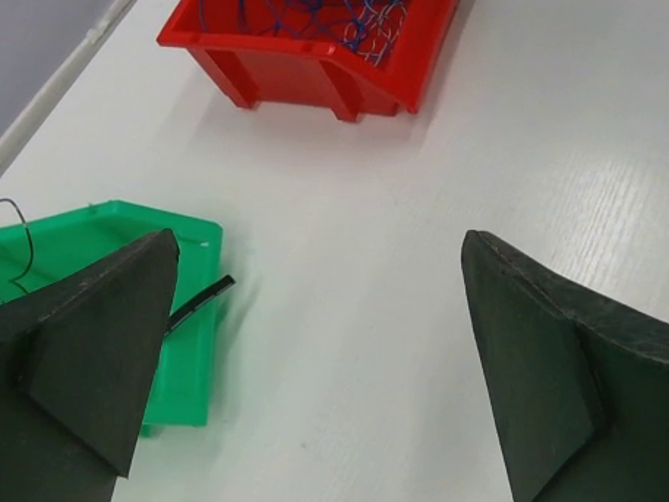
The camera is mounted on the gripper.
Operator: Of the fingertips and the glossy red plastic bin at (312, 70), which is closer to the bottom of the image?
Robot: the fingertips
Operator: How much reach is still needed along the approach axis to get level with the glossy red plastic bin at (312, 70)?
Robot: ~20.1 centimeters
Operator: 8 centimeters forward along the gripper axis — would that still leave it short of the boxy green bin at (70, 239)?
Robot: yes
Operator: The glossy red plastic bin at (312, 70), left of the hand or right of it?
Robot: left
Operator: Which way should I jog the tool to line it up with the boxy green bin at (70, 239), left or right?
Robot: left
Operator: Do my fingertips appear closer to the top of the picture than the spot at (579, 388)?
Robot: yes
